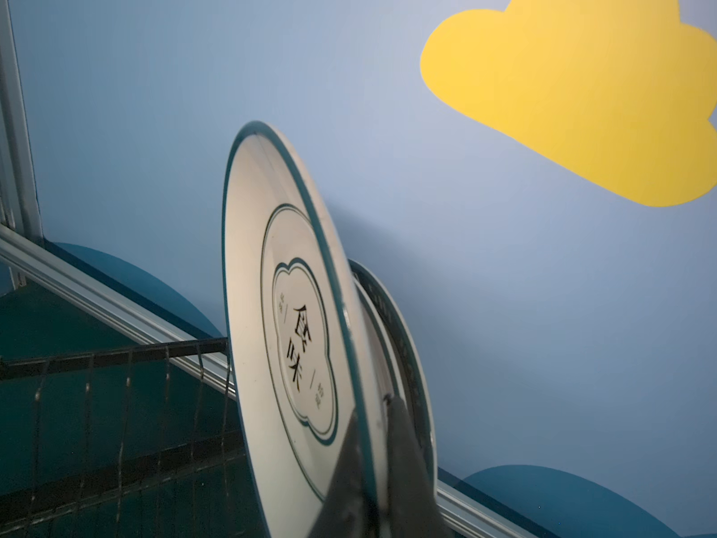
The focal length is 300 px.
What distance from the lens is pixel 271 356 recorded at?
0.20m

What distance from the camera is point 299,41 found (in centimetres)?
27.3

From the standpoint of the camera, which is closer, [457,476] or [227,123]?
[227,123]

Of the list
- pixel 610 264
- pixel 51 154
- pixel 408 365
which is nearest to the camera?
pixel 408 365

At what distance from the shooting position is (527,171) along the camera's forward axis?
26.4 centimetres

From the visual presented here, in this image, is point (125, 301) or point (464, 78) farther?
point (125, 301)

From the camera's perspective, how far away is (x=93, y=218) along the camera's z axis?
46.1 centimetres

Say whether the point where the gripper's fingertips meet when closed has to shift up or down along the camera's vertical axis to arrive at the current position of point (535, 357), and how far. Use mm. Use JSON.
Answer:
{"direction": "down", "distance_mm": 50}

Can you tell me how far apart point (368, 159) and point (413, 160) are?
0.05 meters

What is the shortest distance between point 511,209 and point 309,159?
21.1 centimetres

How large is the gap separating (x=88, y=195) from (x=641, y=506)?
84.8cm

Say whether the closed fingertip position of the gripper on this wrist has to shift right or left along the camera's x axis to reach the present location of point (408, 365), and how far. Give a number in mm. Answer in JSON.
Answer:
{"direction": "right", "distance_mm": 24}

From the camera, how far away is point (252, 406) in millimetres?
207

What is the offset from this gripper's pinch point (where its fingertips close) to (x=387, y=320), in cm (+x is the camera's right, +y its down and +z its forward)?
(1.5, -1.8, 7.0)

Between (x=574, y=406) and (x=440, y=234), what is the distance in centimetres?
25.3

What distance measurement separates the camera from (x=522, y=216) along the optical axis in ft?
0.93

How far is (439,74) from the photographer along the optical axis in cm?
25.1

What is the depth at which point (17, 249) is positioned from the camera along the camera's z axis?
18.08 inches

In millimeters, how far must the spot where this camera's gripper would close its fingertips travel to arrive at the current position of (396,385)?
55

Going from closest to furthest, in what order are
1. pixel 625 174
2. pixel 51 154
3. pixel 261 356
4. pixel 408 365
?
pixel 408 365, pixel 261 356, pixel 625 174, pixel 51 154

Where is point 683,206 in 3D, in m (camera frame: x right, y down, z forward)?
(0.274, -0.049, 0.242)

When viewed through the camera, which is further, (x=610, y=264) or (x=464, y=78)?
(x=610, y=264)

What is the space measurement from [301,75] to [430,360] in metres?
0.34

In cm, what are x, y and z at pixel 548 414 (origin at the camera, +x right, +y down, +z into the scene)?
(23.2, 16.5, 37.3)

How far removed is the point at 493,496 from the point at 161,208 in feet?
2.00

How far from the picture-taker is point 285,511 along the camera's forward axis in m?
0.18

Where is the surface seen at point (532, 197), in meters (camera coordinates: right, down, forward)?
(0.163, -0.063, 0.273)
